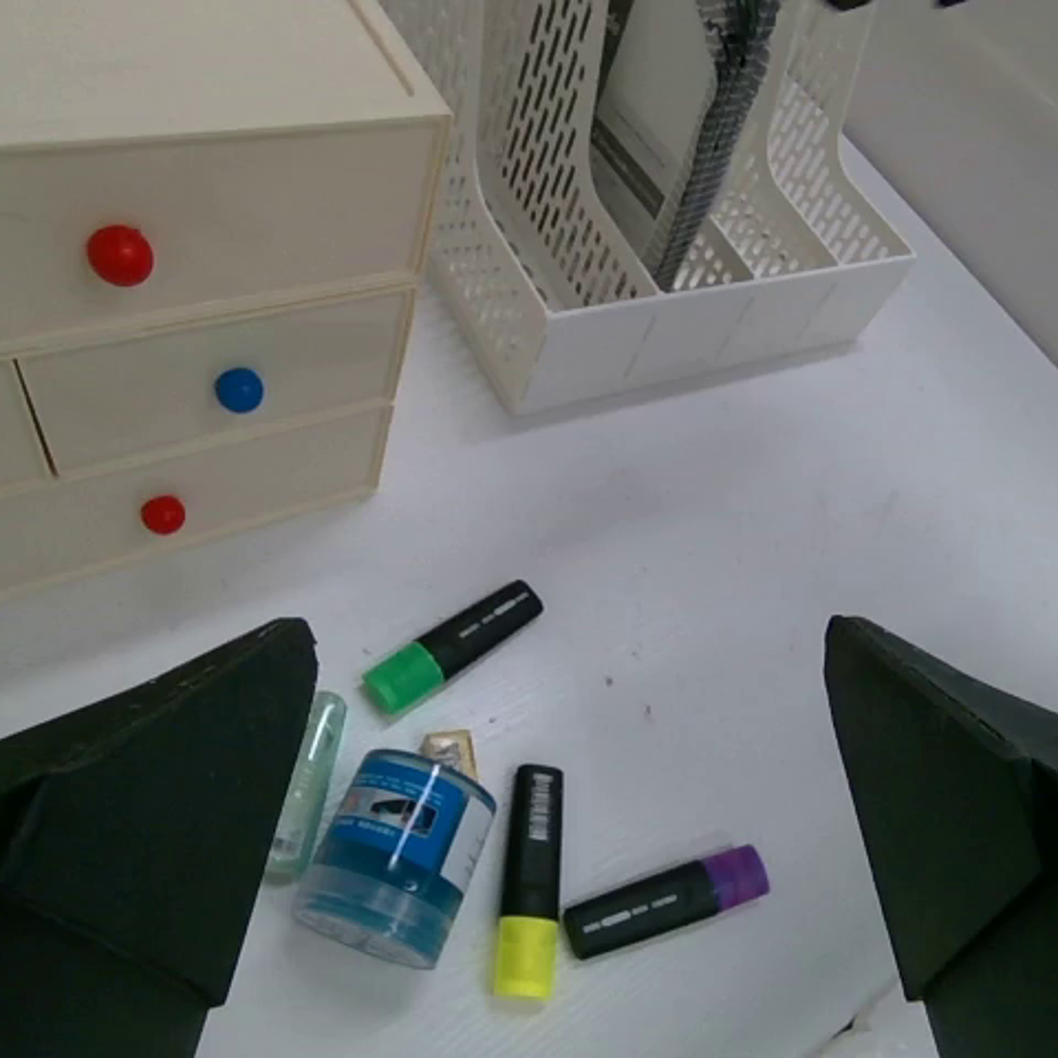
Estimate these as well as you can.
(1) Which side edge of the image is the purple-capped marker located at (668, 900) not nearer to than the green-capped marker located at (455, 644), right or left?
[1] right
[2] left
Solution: 2
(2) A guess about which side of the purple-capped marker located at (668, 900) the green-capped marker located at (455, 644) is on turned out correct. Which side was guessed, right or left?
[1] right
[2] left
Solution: 2
